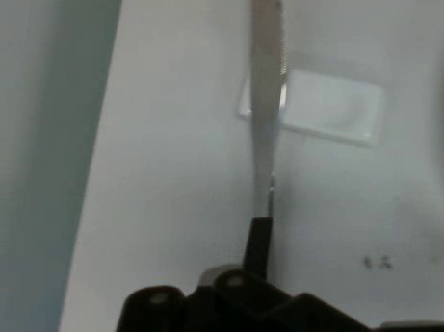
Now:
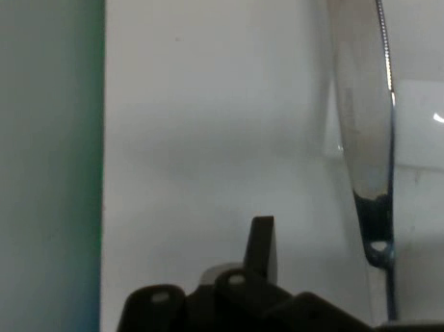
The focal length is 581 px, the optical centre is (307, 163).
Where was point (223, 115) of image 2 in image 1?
[182, 85]
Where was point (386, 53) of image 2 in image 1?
[283, 51]
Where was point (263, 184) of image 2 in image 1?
[200, 134]
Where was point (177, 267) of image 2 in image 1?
[135, 185]
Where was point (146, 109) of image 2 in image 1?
[134, 76]
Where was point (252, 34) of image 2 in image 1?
[210, 33]
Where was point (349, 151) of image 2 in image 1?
[253, 113]
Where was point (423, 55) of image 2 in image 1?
[315, 58]
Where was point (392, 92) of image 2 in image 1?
[284, 76]
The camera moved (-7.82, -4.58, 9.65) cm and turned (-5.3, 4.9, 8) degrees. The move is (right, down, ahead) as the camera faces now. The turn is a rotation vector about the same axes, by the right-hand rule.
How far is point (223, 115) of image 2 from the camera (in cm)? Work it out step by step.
Match in image 1: (182, 85)
Lens distortion: small
With the camera's turn undone = (182, 85) rotated by (5.3, -4.9, -8) degrees = (113, 50)
Disparity in x = 113 − 223 = -110 px
Pixels from centre = 113 − 307 = -194 px
Depth = (focal length × move right − pixels from centre × move ahead) ÷ disparity = (581 × (-7.82) − (-194) × 9.65) ÷ (-110) = (-4543.42 − (-1872.1)) ÷ (-110) = -2671.32 ÷ (-110) = 24.3 cm
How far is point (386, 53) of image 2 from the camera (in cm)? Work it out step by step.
Match in image 1: (283, 51)
Lens distortion: small
With the camera's turn undone = (283, 51) rotated by (5.3, -4.9, -8) degrees = (212, 1)
Disparity in x = 212 − 386 = -174 px
Pixels from centre = 212 − 307 = -95 px
Depth = (focal length × move right − pixels from centre × move ahead) ÷ disparity = (581 × (-7.82) − (-95) × 9.65) ÷ (-174) = (-4543.42 − (-916.75)) ÷ (-174) = -3626.67 ÷ (-174) = 20.8 cm
